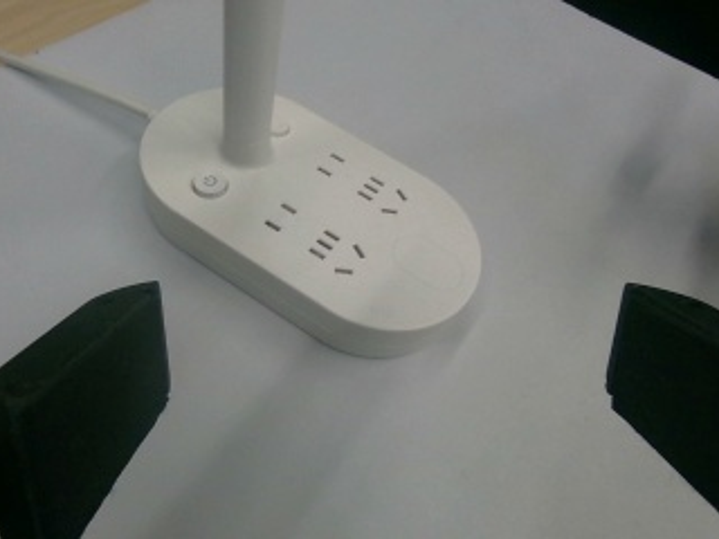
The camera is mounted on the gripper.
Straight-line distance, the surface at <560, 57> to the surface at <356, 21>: 0.18 meters.
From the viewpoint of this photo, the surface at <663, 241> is 0.32 meters away.
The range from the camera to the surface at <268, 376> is 0.21 meters.
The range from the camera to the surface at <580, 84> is 0.40 meters.
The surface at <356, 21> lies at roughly 0.38 meters from the camera.
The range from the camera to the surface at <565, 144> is 0.35 meters.
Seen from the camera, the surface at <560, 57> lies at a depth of 0.42 meters.
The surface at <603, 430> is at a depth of 0.24 meters.
